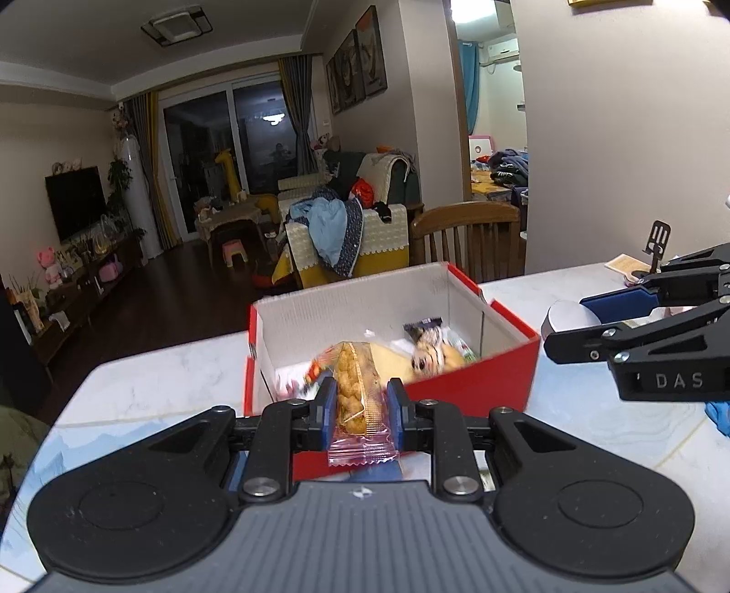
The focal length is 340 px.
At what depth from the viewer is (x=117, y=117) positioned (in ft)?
10.311

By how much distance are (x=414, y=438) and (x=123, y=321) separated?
10.010 feet

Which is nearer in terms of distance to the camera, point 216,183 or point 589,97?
point 589,97

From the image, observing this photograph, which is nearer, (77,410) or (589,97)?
(77,410)

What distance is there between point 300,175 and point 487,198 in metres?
2.545

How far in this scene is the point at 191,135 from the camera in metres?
3.817

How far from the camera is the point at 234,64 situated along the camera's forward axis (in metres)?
3.239

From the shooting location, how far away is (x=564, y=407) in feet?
1.095

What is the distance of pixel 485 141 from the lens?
450.0 centimetres

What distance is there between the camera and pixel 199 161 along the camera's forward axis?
13.139 ft

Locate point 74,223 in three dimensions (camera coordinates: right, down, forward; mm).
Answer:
(-2935, -821, 2511)

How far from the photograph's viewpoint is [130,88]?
9.640ft

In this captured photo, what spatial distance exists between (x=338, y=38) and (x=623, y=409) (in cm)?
370.4

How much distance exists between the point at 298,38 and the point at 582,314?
453.1cm

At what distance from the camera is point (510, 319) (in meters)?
0.335

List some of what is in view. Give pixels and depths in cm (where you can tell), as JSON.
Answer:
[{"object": "tin", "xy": [568, 315], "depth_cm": 17.5}, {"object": "red cardboard box", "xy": [479, 379], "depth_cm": 28.6}, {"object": "black phone stand", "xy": [657, 244]}, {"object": "wooden chair", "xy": [466, 237]}]

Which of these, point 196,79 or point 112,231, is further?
point 196,79

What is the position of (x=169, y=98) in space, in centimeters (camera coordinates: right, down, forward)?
(-260.5, -279.5, 347.9)
